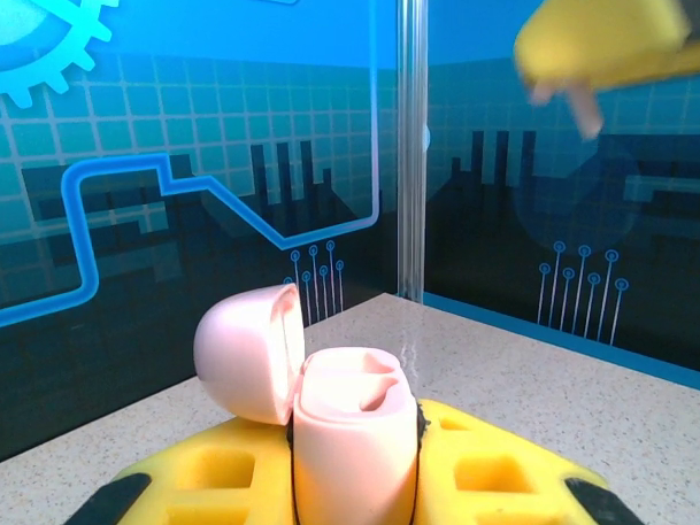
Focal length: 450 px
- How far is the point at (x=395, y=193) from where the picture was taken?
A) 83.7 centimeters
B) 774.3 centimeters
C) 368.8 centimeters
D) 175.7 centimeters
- A
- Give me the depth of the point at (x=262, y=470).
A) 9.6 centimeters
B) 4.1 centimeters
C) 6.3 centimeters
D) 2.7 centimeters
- C
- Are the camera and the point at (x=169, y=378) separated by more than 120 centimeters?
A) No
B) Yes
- A
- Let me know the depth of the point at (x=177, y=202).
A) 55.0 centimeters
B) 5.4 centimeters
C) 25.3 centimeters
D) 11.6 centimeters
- A
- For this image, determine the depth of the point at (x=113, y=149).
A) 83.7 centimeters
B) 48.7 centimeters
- B
